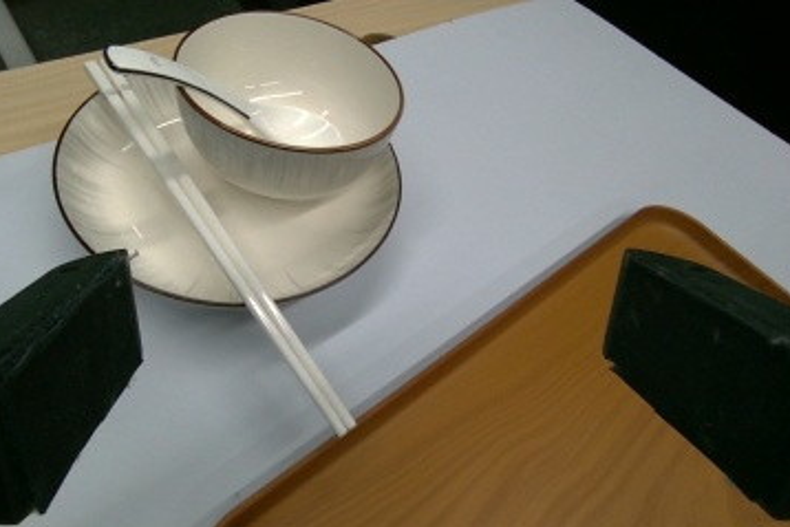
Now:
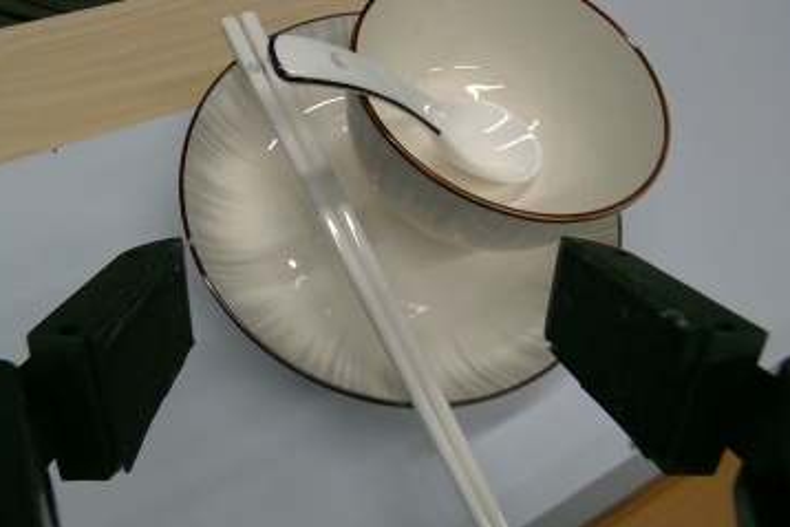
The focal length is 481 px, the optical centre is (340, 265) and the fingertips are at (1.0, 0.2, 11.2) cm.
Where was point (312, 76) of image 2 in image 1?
[136, 68]
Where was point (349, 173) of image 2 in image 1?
[198, 168]
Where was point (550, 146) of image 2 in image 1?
[341, 128]
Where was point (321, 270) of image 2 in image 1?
[178, 236]
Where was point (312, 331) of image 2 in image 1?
[175, 273]
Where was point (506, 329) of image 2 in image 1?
[326, 261]
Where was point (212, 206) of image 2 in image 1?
[86, 195]
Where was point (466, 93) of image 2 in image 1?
[276, 101]
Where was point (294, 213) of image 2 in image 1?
[155, 199]
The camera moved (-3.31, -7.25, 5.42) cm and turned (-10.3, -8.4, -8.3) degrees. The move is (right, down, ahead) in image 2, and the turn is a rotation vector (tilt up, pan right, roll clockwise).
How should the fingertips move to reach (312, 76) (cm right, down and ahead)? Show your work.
Same point in image 1: (136, 68)
Lens distortion: small
Corrected for the turn = (136, 68) rotated by (10.3, 8.4, 8.3) degrees = (237, -54)
Parallax in y = -54 - 76 = -130 px
Pixels from centre = -54 - 265 = -319 px
Depth = (focal length × move down - pixels from centre × move ahead) / parallax = (481 × (-7.25) - (-319) × 5.42) / (-130) = (-3487.25 - (-1728.98)) / (-130) = -1758.27 / (-130) = 13.5 cm
Right of the camera = (x - centre x) × depth / focal length = (312 - 340) × 13.5 / 481 = -0.8 cm
Down from the camera = (y - centre y) × depth / focal length = (76 - 265) × 13.5 / 481 = -5.3 cm
From the fingertips = (right, down, depth) - fingertips = (-0.8, -5.3, 13.5) - (1.0, 0.2, 11.2) = (-1.8, -5.5, 2.3) cm
Between the fingers? no
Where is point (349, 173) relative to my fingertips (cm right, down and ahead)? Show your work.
Same point in image 1: (198, 168)
Lens distortion: small
Corrected for the turn = (198, 168) rotated by (10.3, 8.4, 8.3) degrees = (288, 63)
Parallax in y = 63 - 173 = -110 px
Pixels from centre = 63 - 265 = -202 px
Depth = (focal length × move down - pixels from centre × move ahead) / parallax = (481 × (-7.25) - (-202) × 5.42) / (-110) = (-3487.25 - (-1094.84)) / (-110) = -2392.41 / (-110) = 21.7 cm
Right of the camera = (x - centre x) × depth / focal length = (349 - 340) × 21.7 / 481 = 0.4 cm
Down from the camera = (y - centre y) × depth / focal length = (173 - 265) × 21.7 / 481 = -4.2 cm
From the fingertips = (right, down, depth) - fingertips = (0.4, -4.2, 21.7) - (1.0, 0.2, 11.2) = (-0.6, -4.4, 10.5) cm
Between the fingers? no
